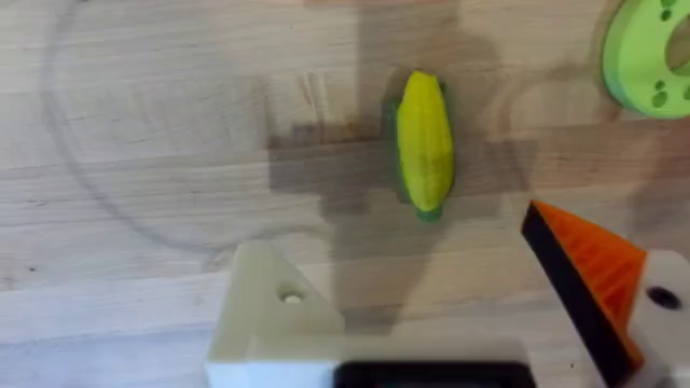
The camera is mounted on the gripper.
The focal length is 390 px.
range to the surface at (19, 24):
21.7cm
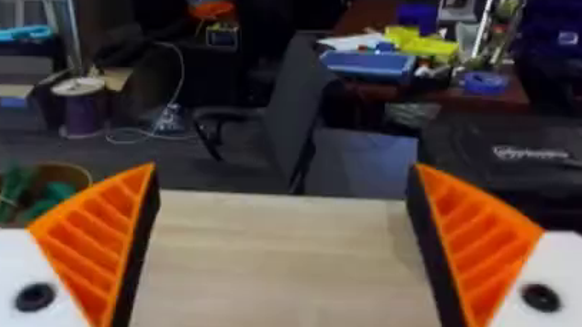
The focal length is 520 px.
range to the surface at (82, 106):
302.1cm
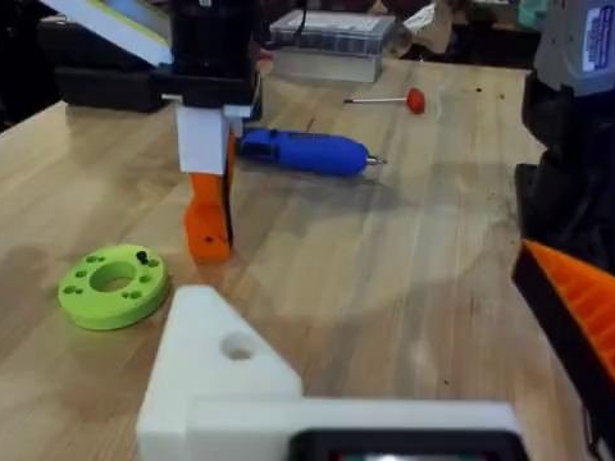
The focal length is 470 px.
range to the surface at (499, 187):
54.5cm
